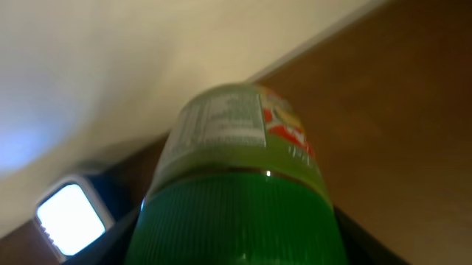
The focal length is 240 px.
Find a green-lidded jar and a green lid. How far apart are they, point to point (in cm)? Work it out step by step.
Green-lidded jar: at (238, 208), depth ≈ 6.1 cm
Green lid: at (226, 218), depth ≈ 5.9 cm
Gap in the image plane ≈ 0.3 cm
Depth gap = 6.1 - 5.9 = 0.2 cm
Straight-line distance = sqrt(gap in the image plane^2 + depth gap^2) = sqrt(0.3^2 + 0.2^2) = 0.4 cm
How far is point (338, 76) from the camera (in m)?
0.31
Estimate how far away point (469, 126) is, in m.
0.25
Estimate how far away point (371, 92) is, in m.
0.29
